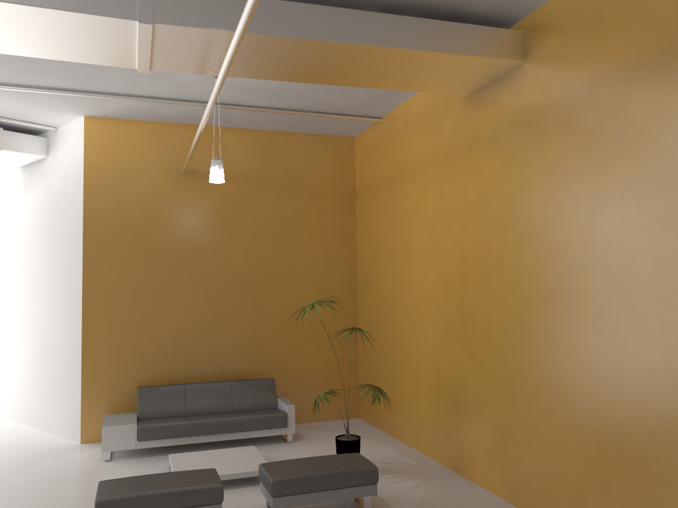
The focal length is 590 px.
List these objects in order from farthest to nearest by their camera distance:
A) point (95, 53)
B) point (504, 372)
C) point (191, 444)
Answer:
point (191, 444), point (504, 372), point (95, 53)

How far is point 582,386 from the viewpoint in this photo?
15.3 ft

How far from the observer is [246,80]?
22.6 ft

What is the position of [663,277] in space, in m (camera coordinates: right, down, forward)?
(2.18, 0.16, 3.95)

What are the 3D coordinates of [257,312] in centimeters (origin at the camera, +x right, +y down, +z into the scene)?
(-122, 88, 883)

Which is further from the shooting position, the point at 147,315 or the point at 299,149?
the point at 299,149

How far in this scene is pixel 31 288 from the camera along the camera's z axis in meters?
9.14

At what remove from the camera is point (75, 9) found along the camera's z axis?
4123 millimetres

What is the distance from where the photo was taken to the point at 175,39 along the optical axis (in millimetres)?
4596

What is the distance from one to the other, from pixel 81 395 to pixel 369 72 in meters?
5.79

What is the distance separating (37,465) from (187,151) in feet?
14.9

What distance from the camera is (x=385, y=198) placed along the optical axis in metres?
8.36

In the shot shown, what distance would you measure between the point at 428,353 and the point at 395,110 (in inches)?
131

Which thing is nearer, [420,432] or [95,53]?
[95,53]

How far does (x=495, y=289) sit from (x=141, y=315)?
5.02 m

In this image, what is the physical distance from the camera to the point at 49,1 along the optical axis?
4.07 meters

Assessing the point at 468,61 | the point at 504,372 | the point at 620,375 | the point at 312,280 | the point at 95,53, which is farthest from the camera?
the point at 312,280

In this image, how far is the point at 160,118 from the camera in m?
8.36

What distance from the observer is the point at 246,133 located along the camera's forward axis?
8932 millimetres

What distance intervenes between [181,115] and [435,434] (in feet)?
17.8

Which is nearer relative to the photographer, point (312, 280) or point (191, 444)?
point (191, 444)

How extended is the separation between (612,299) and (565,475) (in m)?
1.58

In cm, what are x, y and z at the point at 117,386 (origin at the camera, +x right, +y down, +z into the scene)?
(-306, 184, 812)
